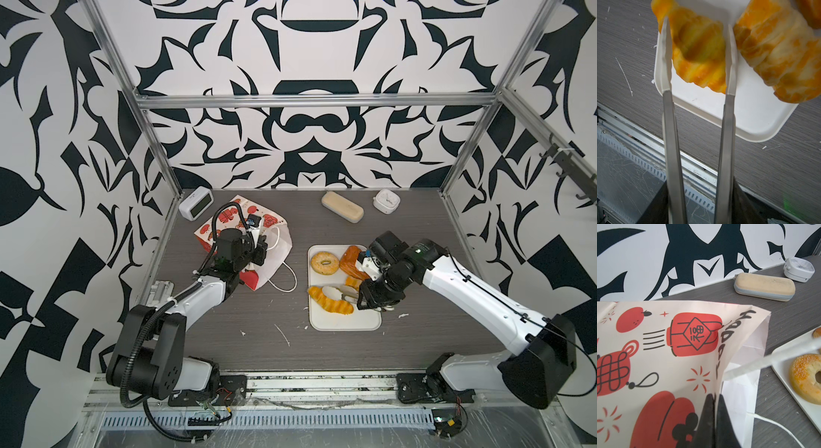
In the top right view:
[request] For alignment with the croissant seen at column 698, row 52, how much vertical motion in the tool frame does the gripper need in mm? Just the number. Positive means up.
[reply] +81
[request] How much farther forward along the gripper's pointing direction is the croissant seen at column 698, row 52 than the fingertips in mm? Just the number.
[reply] 89
